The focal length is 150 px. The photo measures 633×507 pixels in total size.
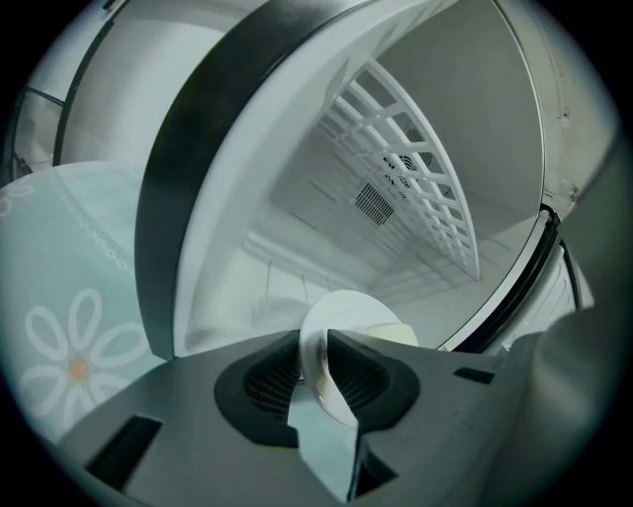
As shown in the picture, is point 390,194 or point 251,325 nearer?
point 251,325

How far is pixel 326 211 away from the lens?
253mm

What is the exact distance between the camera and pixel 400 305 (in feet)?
1.018

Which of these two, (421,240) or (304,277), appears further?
(421,240)

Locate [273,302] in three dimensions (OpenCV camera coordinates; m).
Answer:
(-0.051, 0.058, 0.168)

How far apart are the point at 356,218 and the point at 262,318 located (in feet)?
0.747

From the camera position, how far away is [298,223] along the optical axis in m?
0.253

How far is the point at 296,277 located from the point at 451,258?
29.9 cm

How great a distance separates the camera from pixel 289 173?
0.687ft

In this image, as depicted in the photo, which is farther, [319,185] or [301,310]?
[319,185]

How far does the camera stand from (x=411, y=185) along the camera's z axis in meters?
0.141

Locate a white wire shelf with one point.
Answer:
(420, 193)

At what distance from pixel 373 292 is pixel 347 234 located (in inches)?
7.56

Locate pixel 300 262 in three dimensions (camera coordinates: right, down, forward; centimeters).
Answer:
(-3.1, 1.7, 27.5)

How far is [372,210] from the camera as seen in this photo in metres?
0.270

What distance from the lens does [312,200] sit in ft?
0.784

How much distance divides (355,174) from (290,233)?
0.151m

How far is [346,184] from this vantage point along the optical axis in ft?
0.775
